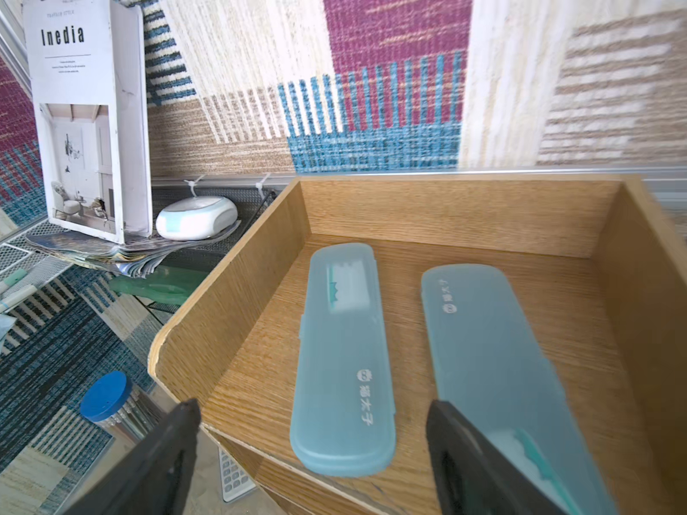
Of the point at (x=141, y=313) and the point at (x=40, y=377), nearest the camera position is the point at (x=40, y=377).
The segment joining the point at (x=361, y=416) and the point at (x=231, y=113) has a length of 38.9 cm.
In camera coordinates, the point at (x=361, y=416) has a depth of 20.5 cm.
Between the point at (x=231, y=113) and the point at (x=391, y=272), the lens is nearest to the point at (x=391, y=272).
